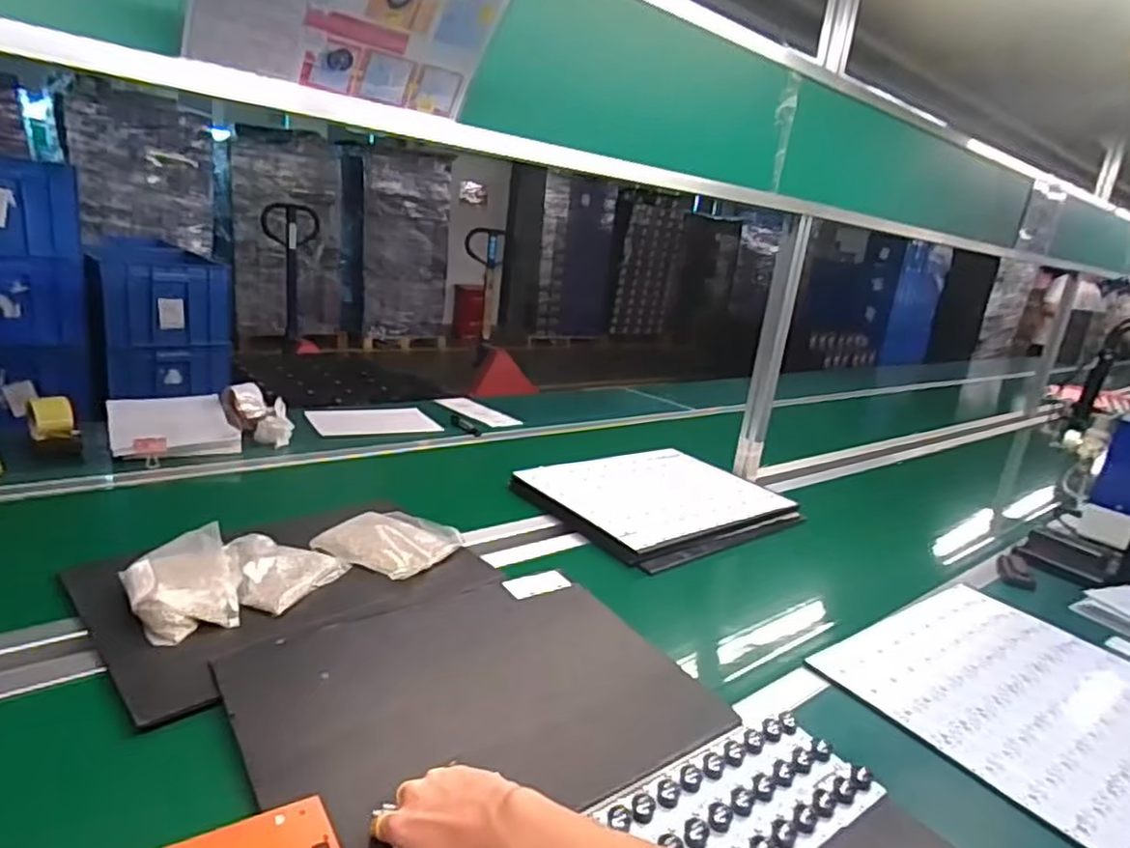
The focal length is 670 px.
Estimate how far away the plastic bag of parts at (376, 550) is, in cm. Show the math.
Endpoints: (309, 545), (462, 539)
True span ≈ 23.7 cm
Apparent span = √((462 − 309)² + (545 − 539)²) = 153 px
Distance from the camera = focal length × true span / apparent span = 670 × 23.7 / 153 = 103.8 cm
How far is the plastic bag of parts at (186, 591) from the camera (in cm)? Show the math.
Endpoints: (129, 608), (234, 570)
True span ≈ 13.9 cm
Apparent span = √((234 − 129)² + (608 − 570)²) = 112 px
Distance from the camera = focal length × true span / apparent span = 670 × 13.9 / 112 = 83.2 cm
